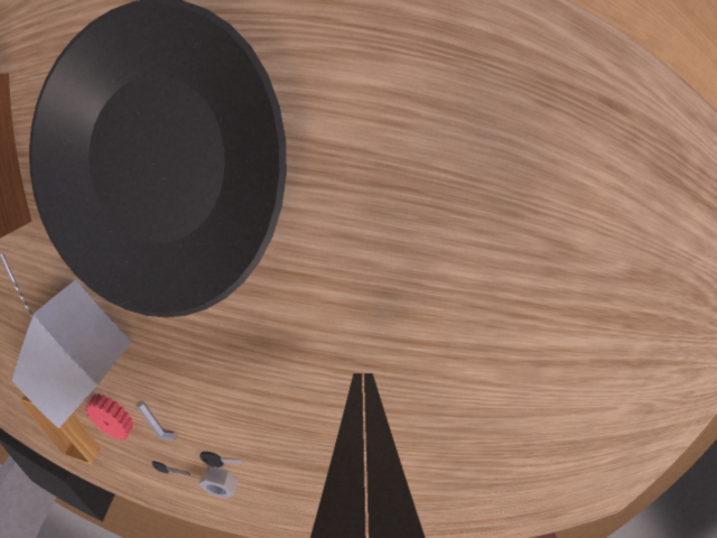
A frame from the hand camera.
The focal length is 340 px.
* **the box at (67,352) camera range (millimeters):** 145
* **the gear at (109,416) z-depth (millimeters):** 217
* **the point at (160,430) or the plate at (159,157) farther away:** point at (160,430)
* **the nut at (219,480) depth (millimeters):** 251
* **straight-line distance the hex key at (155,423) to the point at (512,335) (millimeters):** 286
